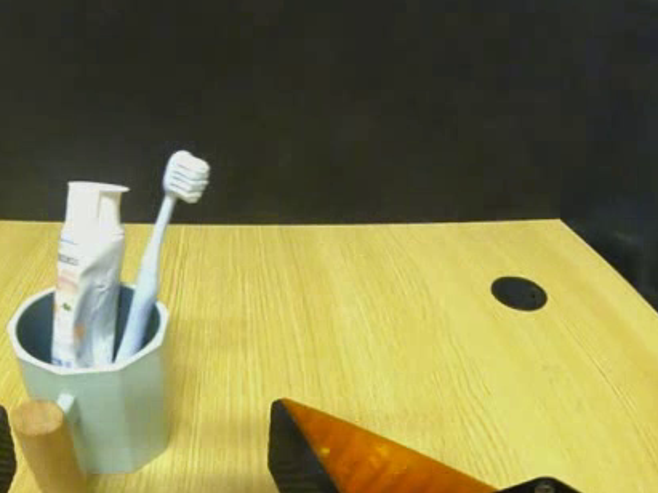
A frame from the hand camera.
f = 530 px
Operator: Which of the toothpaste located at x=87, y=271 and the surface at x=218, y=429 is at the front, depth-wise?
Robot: The toothpaste located at x=87, y=271.
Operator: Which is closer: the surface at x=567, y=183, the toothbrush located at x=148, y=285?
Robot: The toothbrush located at x=148, y=285.
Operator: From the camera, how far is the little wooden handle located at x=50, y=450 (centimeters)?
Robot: 16.5 centimetres.
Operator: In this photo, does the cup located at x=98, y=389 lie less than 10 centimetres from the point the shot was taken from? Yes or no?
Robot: No.
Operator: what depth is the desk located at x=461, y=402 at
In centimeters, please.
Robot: 32.9 centimetres.
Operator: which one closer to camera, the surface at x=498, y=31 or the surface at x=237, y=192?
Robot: The surface at x=498, y=31.
